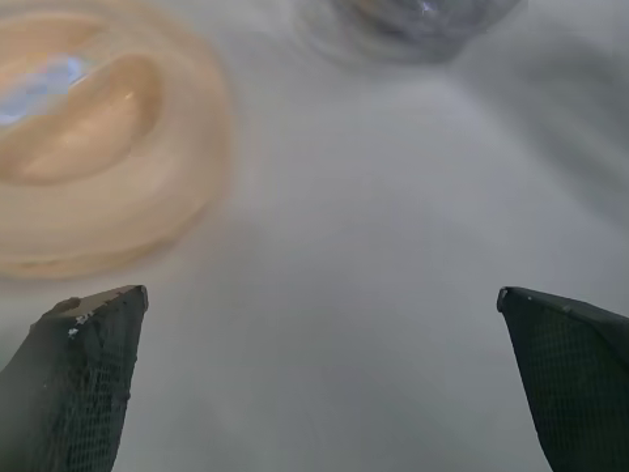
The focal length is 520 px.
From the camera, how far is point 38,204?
0.559 ft

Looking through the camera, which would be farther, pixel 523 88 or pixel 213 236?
pixel 523 88

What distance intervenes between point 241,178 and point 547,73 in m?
0.171

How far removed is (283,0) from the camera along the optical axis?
26.7 centimetres

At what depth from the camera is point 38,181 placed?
174mm

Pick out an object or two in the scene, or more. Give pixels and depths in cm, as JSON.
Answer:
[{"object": "lid", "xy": [42, 144], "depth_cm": 18.2}]

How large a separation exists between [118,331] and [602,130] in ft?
0.820

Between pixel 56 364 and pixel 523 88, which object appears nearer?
pixel 56 364

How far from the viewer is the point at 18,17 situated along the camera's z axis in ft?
0.700

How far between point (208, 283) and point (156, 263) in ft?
0.062

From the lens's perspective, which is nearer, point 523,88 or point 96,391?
point 96,391

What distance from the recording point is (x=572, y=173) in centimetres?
23.7

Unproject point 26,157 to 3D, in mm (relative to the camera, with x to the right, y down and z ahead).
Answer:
(-102, -28, 177)

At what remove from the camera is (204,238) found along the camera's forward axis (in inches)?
7.16

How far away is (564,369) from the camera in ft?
0.271

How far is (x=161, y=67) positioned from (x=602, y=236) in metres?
0.196

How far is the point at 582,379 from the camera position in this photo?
0.255 ft

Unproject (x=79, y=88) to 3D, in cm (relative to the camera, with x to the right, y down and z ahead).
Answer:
(-9.2, -5.8, 19.9)
